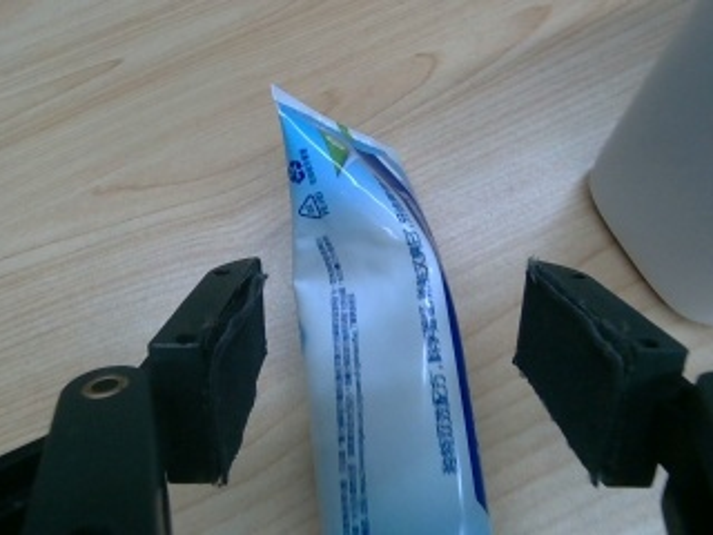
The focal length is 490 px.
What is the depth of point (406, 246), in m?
0.125
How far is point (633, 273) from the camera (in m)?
0.154
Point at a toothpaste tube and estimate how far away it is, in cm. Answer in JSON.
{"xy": [397, 473], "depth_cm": 11.0}
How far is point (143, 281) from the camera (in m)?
0.168
